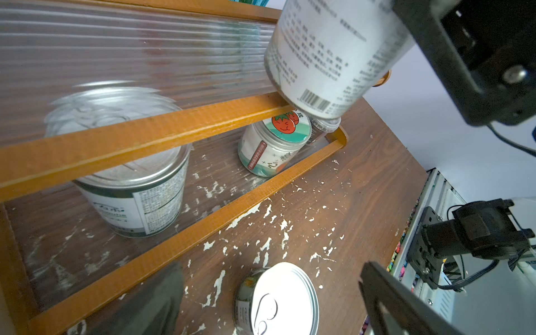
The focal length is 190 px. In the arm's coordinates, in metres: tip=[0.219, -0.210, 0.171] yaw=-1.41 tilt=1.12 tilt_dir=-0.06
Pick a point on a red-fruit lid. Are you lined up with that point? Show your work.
Red-fruit lid: pixel (286, 125)
Going straight down, the gripper lands at: (212, 289)
Error right in the picture ≈ 0.045 m
Error up in the picture ≈ 0.163 m
Picture right, in the arm's axes = (cos(yaw), sin(yaw)) = (cos(-1.41), sin(-1.41)) = (0.160, -0.987)
Picture up, in the arm's axes = (-sin(yaw), cos(yaw)) = (0.987, 0.160)
Move = error right × picture right + error up × picture up = 0.045 × (0.160, -0.987) + 0.163 × (0.987, 0.160) = (0.168, -0.018) m
New position = tip + move = (0.219, -0.210) + (0.168, -0.018) = (0.387, -0.228) m
Distance to move = √(0.168² + (-0.018)²) = 0.169 m
Lined up (within 0.02 m)? 0.169 ≥ 0.02, so no
